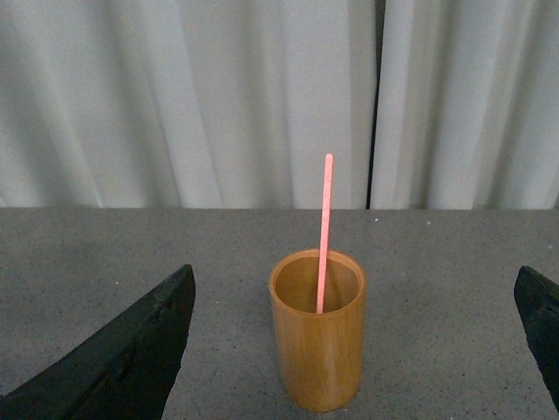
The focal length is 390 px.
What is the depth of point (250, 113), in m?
0.59
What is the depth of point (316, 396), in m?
0.34
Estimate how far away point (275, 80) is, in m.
0.58
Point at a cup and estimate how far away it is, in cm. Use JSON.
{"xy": [319, 345], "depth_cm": 30.6}
